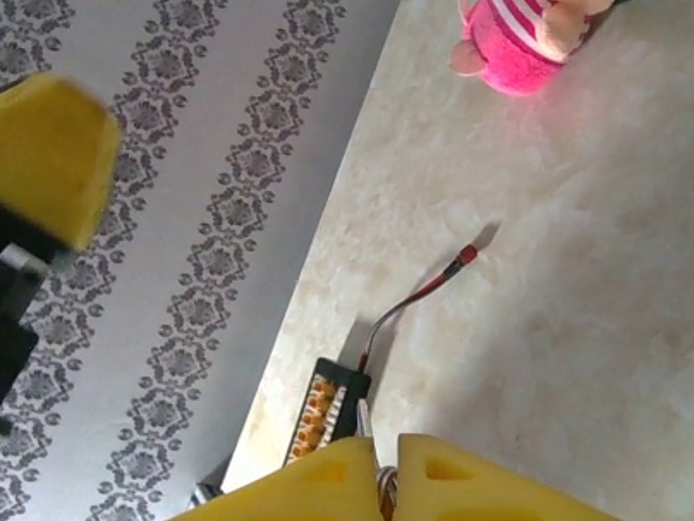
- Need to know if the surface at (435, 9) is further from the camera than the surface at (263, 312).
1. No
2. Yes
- 1
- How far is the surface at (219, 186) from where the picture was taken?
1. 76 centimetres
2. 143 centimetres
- 1
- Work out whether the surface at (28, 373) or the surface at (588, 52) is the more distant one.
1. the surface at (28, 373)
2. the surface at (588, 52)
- 1
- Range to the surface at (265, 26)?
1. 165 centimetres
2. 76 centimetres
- 2
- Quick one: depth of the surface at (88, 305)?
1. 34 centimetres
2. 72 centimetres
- 2
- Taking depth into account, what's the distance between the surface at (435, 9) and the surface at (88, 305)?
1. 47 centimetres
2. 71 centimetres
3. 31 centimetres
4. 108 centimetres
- 1
